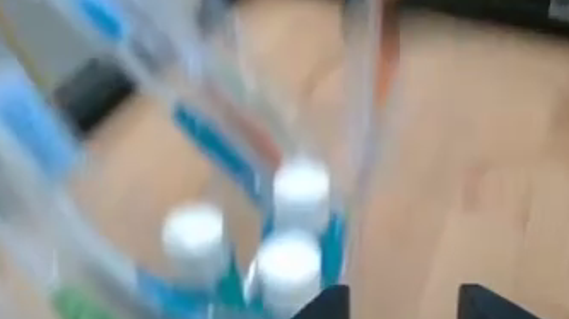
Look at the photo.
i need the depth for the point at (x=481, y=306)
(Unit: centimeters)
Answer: Approximately 8.9 cm.
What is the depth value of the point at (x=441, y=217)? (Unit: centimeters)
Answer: 32.2 cm or so.
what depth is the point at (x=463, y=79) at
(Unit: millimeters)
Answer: Roughly 428 mm.
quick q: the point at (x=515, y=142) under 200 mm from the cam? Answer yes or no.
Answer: No
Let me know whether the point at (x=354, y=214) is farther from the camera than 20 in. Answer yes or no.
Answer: No
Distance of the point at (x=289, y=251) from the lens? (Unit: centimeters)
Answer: Its depth is about 19.1 cm.
